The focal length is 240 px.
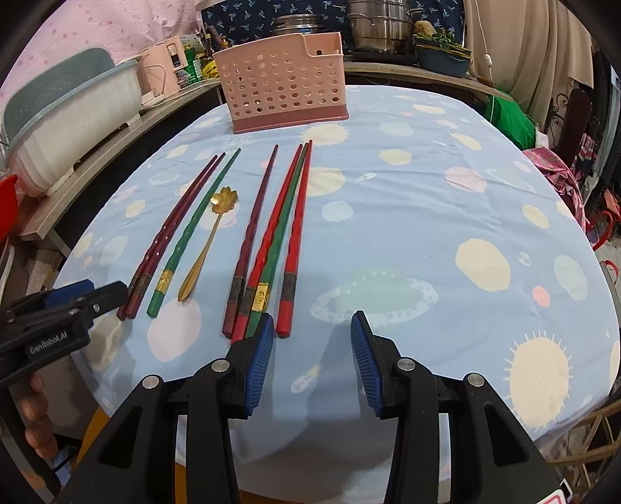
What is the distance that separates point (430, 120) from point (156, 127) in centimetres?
75.6

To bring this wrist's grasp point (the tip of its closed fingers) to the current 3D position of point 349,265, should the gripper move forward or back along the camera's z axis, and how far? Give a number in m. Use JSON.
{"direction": "forward", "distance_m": 0.024}

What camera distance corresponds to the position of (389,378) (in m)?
0.072

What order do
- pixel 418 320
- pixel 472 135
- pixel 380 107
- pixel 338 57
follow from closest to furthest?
pixel 418 320, pixel 338 57, pixel 472 135, pixel 380 107

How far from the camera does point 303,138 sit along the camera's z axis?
0.921 ft

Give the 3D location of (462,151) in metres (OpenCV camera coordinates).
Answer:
(0.184, -0.133, 0.230)

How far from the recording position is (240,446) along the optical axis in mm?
90

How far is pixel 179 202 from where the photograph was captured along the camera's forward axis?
0.737 ft

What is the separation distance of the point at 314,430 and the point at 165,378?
9.5 cm

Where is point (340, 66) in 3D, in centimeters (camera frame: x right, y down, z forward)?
(4.0, -26.9, 25.2)

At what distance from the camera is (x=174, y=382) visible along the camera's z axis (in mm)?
70

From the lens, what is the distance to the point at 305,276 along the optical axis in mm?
152

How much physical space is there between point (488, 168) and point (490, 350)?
0.708ft

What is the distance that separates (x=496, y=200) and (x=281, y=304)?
0.704 feet

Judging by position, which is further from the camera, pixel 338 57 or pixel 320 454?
pixel 338 57

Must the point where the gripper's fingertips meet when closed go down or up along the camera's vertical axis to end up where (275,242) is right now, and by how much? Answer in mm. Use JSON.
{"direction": "up", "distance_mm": 49}

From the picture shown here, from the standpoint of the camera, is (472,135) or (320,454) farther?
(472,135)

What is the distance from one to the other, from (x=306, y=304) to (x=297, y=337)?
0.82 inches

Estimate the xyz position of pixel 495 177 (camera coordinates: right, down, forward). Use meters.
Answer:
(0.201, -0.091, 0.196)

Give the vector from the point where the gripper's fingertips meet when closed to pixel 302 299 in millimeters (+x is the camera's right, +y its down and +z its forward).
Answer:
(-7, -13, 12)

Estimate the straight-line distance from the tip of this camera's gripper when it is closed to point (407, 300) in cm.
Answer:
5.6

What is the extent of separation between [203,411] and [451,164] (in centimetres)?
28.3

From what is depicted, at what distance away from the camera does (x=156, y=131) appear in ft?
1.862

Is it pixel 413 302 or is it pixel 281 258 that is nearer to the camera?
pixel 413 302

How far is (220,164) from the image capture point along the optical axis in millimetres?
270

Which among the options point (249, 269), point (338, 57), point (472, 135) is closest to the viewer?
point (249, 269)

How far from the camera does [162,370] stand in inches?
4.68
